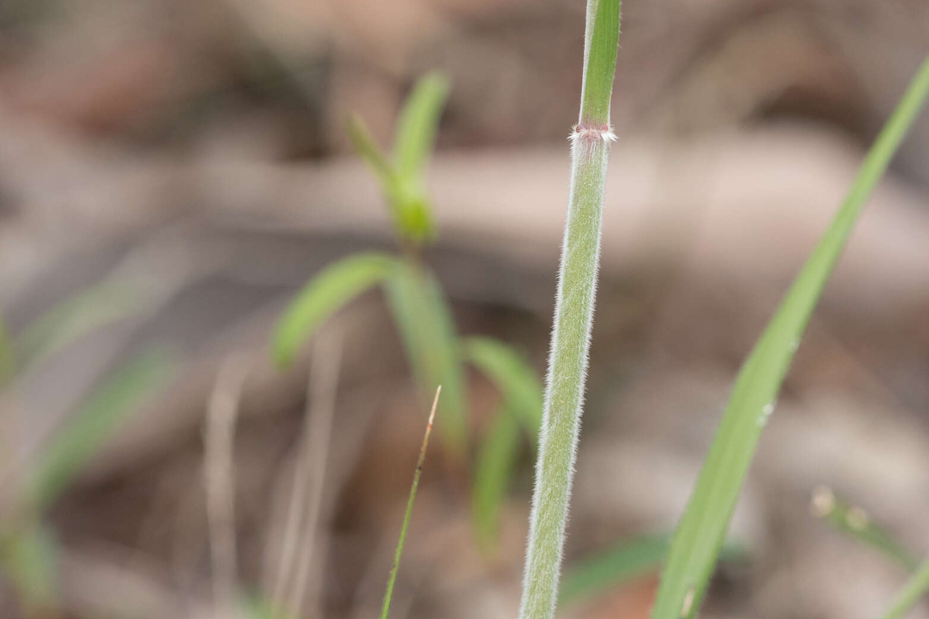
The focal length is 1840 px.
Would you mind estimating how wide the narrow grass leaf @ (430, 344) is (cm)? 0.8 centimetres or so.
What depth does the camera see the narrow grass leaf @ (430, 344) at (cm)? Roughly 28.4 centimetres.
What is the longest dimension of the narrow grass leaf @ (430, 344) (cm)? It's about 3.2 centimetres long.
